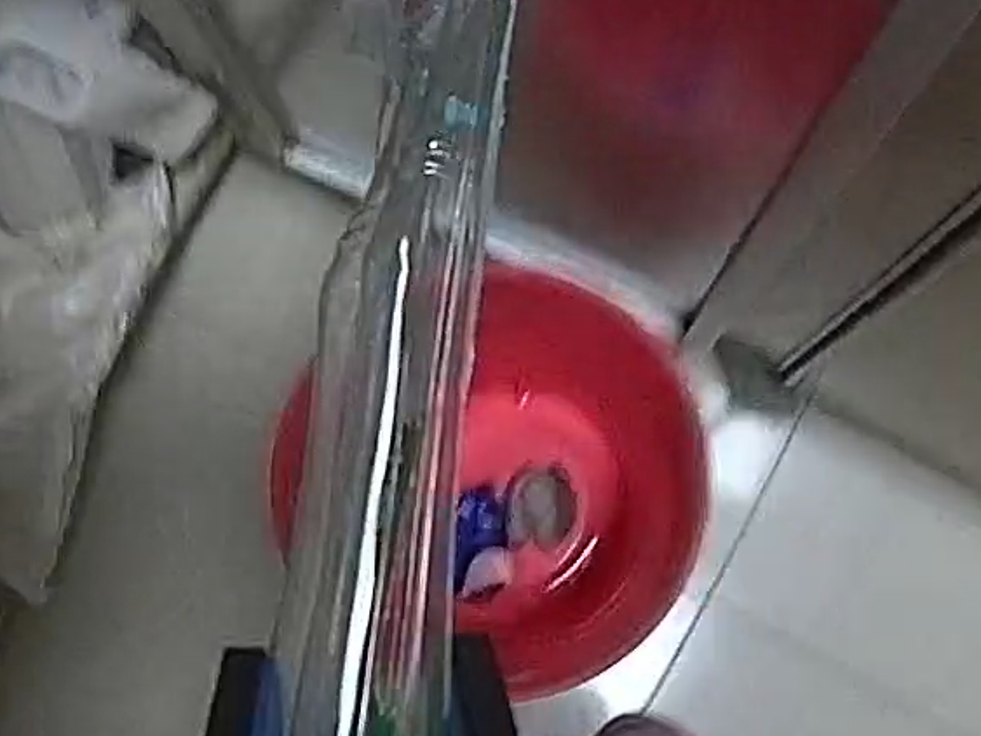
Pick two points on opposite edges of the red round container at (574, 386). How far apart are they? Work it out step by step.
True size ≈ 20.1 cm
Opposite edges: (564, 688), (598, 296)
Size in the image = sqrt((598 - 564)^2 + (688 - 296)^2) = 393 px
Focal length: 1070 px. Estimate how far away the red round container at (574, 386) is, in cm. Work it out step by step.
Distance from the camera = focal length * true size / size in the image = 1070 * 20.1 / 393 = 54.7 cm
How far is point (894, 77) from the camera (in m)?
0.26
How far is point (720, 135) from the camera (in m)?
0.36
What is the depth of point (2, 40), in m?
0.52
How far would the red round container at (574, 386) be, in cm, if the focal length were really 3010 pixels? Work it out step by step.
Distance from the camera = focal length * true size / size in the image = 3010 * 20.1 / 393 = 153.9 cm
